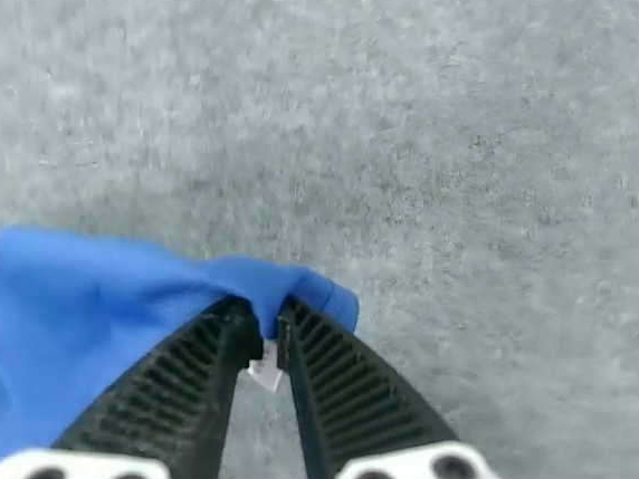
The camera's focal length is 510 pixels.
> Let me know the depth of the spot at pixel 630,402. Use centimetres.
29
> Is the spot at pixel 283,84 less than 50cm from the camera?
Yes
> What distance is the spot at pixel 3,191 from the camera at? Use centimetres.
26
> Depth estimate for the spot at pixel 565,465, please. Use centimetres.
28
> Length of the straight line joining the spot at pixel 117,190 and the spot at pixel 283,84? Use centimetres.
11
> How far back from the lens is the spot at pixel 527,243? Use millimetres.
293
